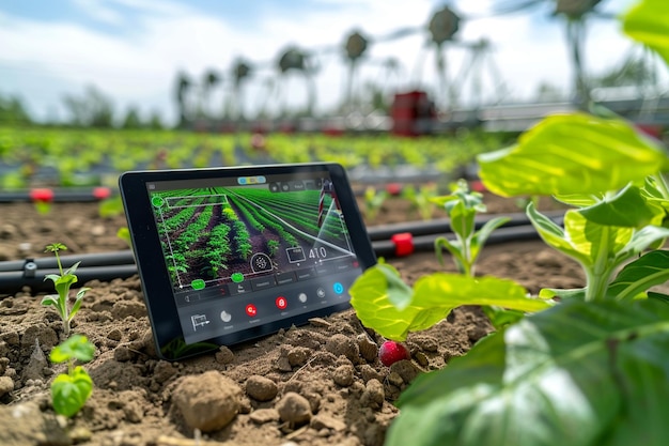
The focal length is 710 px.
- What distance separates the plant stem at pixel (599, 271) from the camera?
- 61.4cm
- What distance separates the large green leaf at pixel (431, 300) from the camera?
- 55.2cm
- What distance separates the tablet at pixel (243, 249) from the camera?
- 78.4cm
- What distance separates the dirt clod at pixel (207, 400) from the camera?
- 60.0cm
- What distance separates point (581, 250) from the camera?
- 62.8cm
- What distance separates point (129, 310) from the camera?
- 83.2cm
